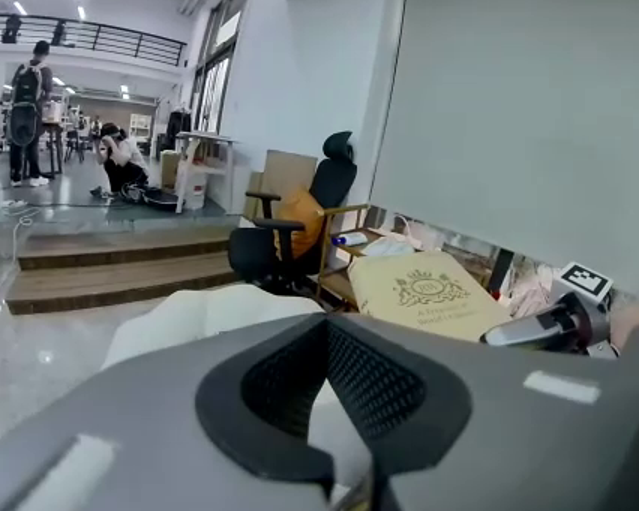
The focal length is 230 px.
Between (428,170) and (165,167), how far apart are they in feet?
9.48

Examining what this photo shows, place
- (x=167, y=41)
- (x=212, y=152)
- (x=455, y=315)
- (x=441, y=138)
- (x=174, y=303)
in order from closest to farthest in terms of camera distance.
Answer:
(x=455, y=315), (x=174, y=303), (x=441, y=138), (x=212, y=152), (x=167, y=41)

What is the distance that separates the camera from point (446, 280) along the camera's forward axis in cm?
28.1

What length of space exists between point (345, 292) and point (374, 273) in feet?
2.50

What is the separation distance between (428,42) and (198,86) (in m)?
5.50

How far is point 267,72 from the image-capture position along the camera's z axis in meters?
1.74

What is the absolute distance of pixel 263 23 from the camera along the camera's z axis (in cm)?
166.9

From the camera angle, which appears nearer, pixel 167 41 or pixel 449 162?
pixel 449 162

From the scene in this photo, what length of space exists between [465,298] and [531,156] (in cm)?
112.7

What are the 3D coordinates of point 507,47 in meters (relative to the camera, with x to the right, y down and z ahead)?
(1.022, -1.042, 0.643)

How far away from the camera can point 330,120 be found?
1.35 meters

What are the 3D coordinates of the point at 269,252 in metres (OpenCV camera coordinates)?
(-0.276, -0.012, 1.239)

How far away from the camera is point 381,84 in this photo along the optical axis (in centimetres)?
112.6

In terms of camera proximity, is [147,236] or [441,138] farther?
[147,236]

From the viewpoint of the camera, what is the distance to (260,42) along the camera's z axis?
1758 millimetres

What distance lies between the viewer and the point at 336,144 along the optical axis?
1198 millimetres

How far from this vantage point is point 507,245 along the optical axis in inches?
38.28

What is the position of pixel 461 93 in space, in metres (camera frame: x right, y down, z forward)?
(0.806, -0.868, 0.914)

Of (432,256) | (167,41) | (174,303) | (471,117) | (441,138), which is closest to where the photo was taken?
(432,256)

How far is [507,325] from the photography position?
184 millimetres

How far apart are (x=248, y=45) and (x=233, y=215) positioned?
2.12 meters

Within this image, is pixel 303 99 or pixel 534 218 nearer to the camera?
pixel 534 218

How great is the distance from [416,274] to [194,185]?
7.536 feet
